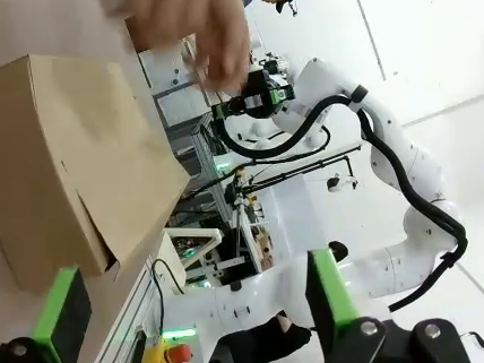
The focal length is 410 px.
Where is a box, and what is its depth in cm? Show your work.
Pixel: (72, 174)
Edge pixels: (33, 55), (114, 264)
Apparent span = √((114 - 33)² + (264 - 55)²) = 224 px
Real span ≈ 18.2 cm
Distance = focal length × real span / apparent span = 410 × 18.2 / 224 = 33.3 cm
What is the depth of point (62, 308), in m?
0.114
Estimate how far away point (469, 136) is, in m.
3.705
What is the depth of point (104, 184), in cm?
36.0
